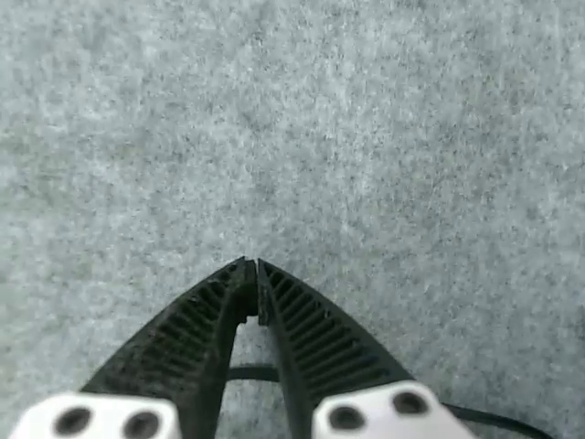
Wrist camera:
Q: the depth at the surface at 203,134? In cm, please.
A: 14 cm
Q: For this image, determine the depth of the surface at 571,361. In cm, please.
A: 14 cm
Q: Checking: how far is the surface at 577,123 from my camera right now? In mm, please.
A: 141 mm
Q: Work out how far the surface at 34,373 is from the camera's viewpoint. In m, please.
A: 0.13 m
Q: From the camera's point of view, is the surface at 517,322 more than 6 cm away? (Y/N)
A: Y
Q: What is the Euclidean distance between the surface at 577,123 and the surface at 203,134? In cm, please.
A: 13 cm
